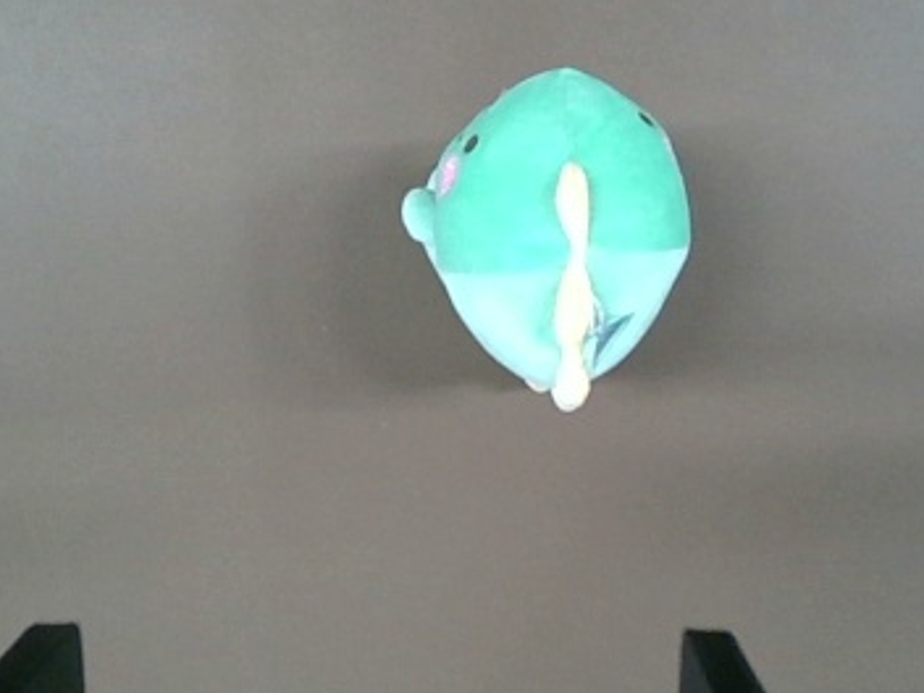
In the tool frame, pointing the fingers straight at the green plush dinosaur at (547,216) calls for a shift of 4.5cm right and 6.0cm up.
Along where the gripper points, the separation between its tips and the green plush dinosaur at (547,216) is 21.7cm.
